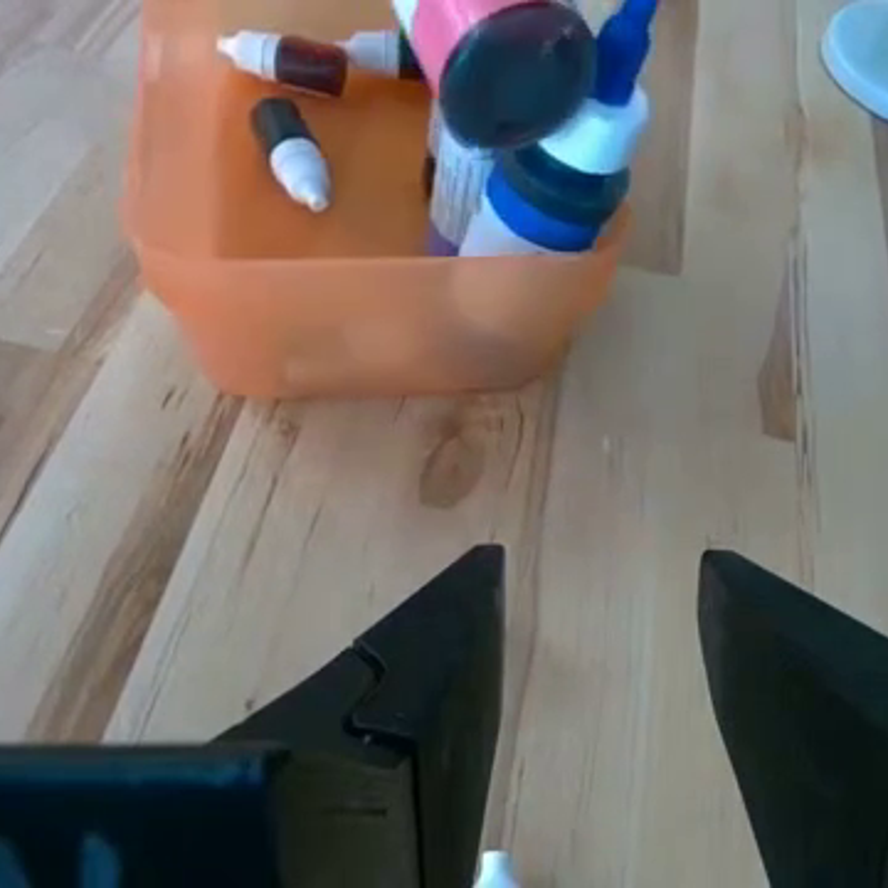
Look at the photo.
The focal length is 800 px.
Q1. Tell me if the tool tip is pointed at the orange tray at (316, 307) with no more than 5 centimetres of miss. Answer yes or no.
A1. no

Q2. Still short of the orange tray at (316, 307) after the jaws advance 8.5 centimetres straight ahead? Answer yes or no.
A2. yes

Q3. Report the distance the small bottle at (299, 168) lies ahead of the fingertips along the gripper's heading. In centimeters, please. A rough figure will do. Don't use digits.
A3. twenty centimetres

